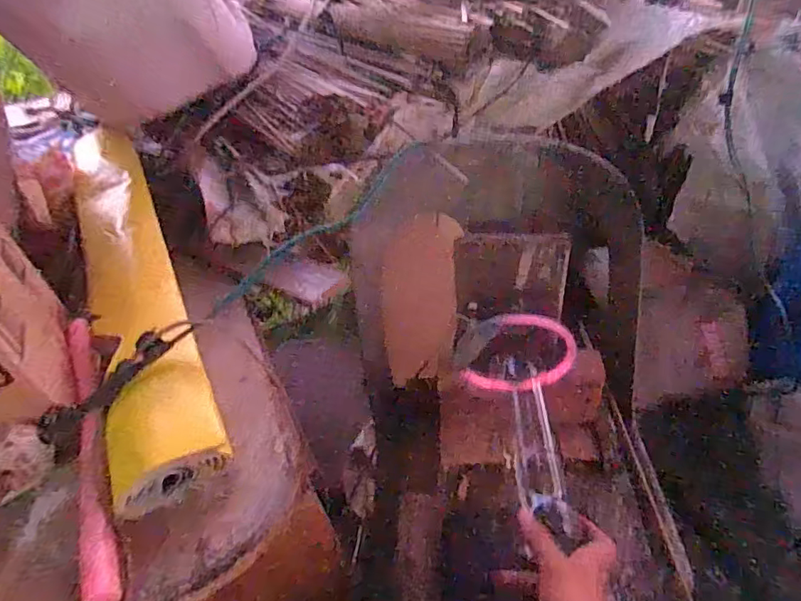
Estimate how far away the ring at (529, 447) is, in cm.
59.3
